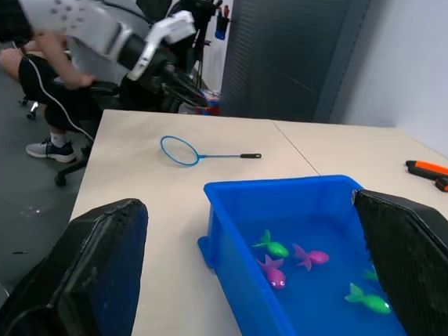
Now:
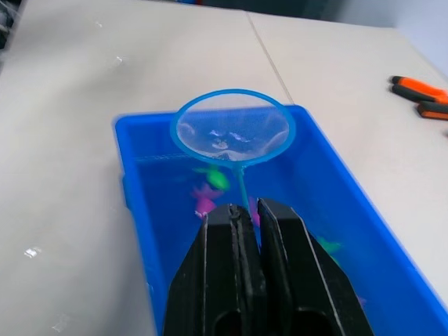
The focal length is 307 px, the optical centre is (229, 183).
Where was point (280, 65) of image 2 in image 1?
[309, 157]
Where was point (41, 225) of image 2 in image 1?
hidden
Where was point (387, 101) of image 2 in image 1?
[408, 180]
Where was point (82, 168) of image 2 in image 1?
[162, 236]
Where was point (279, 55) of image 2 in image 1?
[306, 149]
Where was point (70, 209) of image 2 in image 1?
[157, 267]
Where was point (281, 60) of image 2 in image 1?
[309, 153]
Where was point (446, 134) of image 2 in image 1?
out of view
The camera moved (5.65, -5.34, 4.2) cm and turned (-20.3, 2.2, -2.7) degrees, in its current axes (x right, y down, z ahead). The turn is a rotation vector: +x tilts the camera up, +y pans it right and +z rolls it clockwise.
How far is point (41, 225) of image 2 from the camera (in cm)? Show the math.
Same point in image 1: hidden, so can't triangulate
Depth ~ 25.8 cm
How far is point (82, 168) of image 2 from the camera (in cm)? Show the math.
Same point in image 1: (162, 236)
Lens distortion: small
Without the rotation = (162, 236) rotated by (20.3, -2.2, 2.7) degrees = (149, 123)
Disparity in x = 149 - 82 = 67 px
Pixels from centre = 149 - 229 = -80 px
Depth = (focal length * move right - pixels from centre * move ahead) / disparity = (307 * 5.65 - (-80) * 4.2) / 67 = (1734.55 - (-336)) / 67 = 2070.55 / 67 = 30.9 cm
